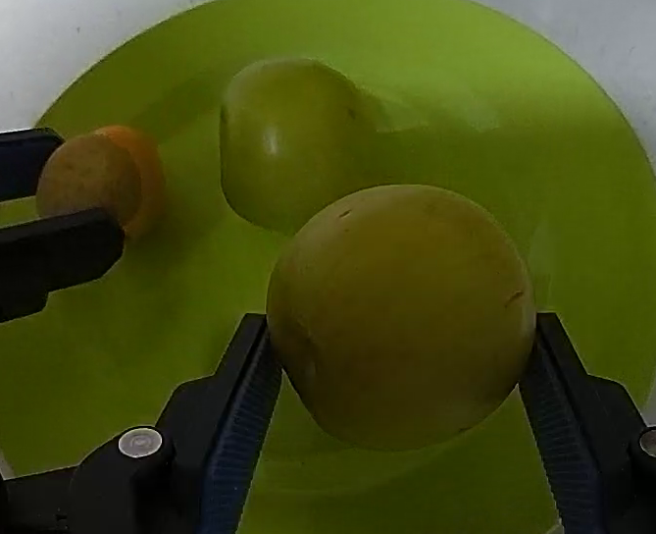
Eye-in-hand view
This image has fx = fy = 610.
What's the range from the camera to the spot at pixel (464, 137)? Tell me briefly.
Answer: The camera is 0.198 metres from the spot at pixel (464, 137).
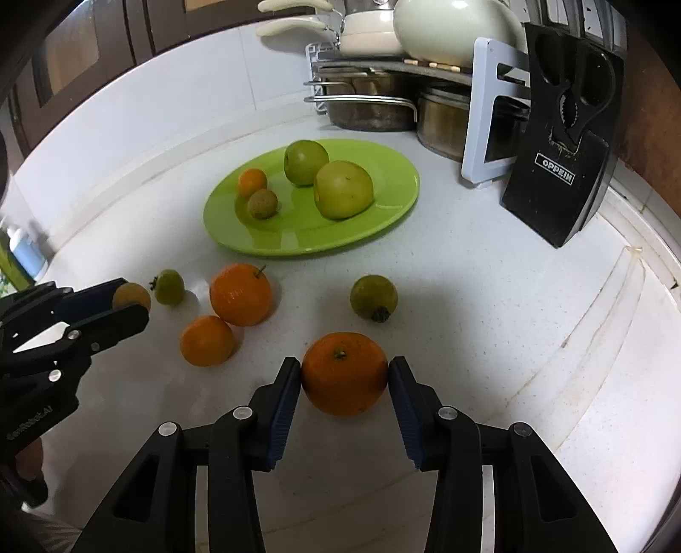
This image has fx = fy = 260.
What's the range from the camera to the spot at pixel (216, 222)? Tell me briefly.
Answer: The camera is 0.221 metres from the spot at pixel (216, 222).
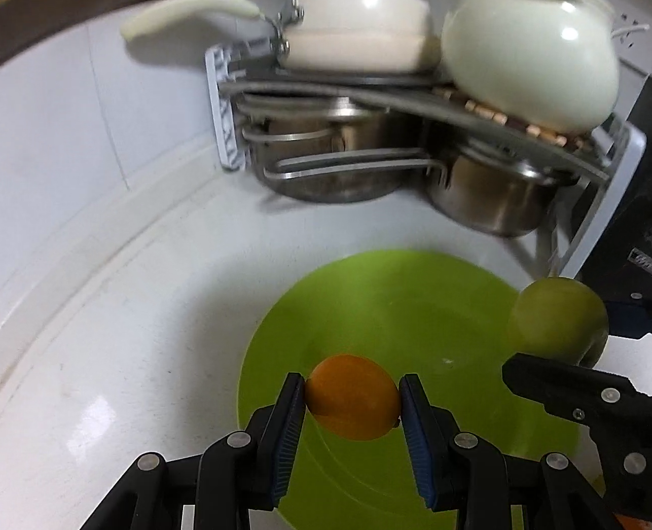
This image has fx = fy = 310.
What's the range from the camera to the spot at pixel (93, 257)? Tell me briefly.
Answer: The camera is 0.261 metres from the spot at pixel (93, 257).
